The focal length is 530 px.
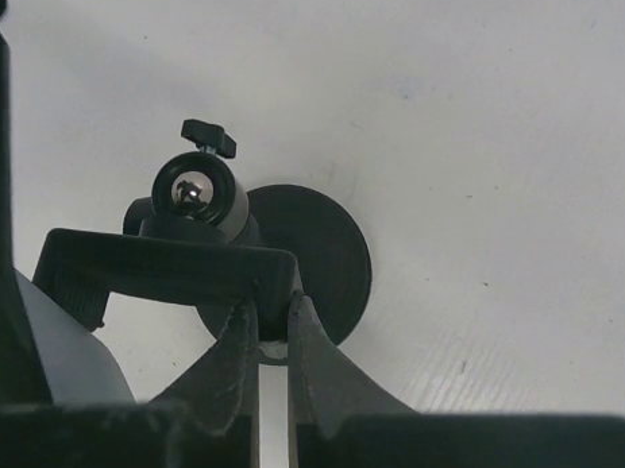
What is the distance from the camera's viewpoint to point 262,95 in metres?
0.362

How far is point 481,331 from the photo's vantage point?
30.6 centimetres

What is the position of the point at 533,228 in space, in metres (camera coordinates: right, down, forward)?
(0.129, -0.003, 0.316)

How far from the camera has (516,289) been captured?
1.013 feet

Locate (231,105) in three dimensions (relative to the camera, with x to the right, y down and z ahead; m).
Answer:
(-0.056, -0.089, 0.363)

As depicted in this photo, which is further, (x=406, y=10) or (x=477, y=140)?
(x=406, y=10)

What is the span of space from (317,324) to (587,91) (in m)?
0.290

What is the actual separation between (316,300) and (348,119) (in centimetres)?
12.1

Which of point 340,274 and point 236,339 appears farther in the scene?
point 340,274

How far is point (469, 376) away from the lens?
301 mm

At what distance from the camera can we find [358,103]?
351 millimetres

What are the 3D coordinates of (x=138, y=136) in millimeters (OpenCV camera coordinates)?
(-124, -69, 368)

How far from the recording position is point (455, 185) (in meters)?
0.329

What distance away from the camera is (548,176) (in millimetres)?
322

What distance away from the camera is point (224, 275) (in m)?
0.140

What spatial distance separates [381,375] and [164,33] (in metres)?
0.287

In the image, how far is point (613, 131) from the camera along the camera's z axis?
0.323 m

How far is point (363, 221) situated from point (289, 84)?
110 mm

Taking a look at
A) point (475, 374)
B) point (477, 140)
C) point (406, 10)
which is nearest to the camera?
point (475, 374)

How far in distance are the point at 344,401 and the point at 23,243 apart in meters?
0.352

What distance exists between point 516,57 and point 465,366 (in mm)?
196

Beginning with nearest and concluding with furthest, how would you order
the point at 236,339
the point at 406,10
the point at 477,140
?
the point at 236,339, the point at 477,140, the point at 406,10

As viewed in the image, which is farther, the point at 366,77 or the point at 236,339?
the point at 366,77
